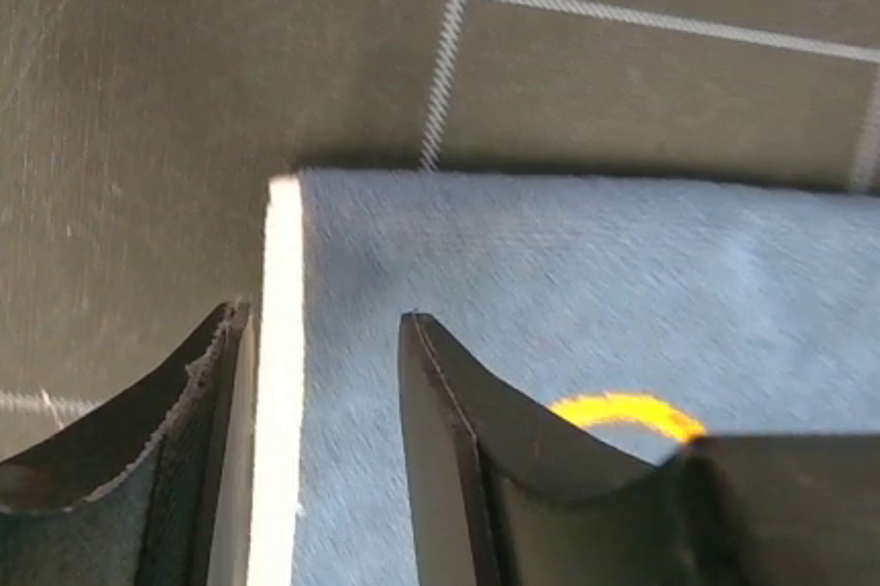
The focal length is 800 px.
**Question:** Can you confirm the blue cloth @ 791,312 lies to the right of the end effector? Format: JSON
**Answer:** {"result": true}

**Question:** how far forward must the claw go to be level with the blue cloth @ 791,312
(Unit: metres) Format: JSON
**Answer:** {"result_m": 0.023}

